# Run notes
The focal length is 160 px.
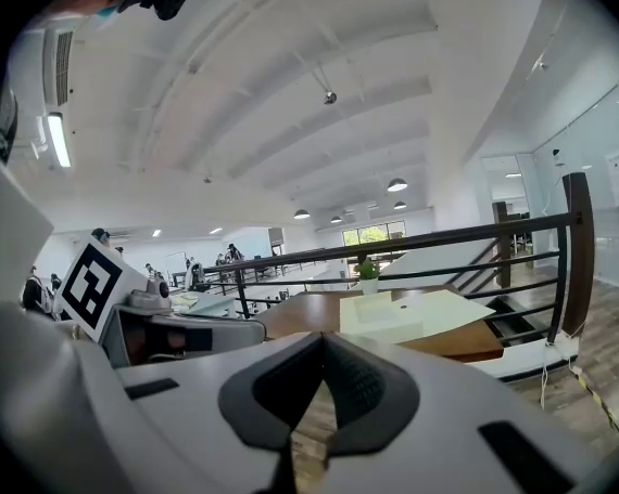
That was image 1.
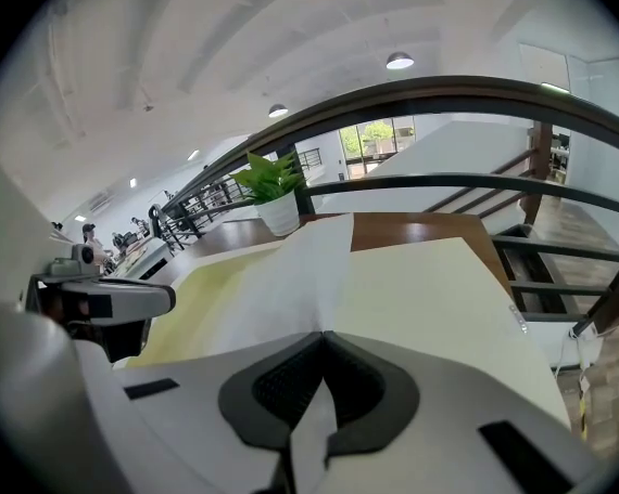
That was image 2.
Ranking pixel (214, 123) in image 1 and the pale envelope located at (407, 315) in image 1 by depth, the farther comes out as pixel (214, 123) in image 1.
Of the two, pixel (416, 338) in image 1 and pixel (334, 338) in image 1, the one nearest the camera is pixel (334, 338) in image 1.
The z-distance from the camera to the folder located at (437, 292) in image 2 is 16 cm.
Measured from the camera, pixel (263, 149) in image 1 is 360 cm away.
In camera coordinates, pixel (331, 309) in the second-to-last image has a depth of 79 cm.
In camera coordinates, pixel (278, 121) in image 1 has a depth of 285 cm.
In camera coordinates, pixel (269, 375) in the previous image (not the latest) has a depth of 6 cm.
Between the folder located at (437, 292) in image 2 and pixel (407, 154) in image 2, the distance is 181 cm.
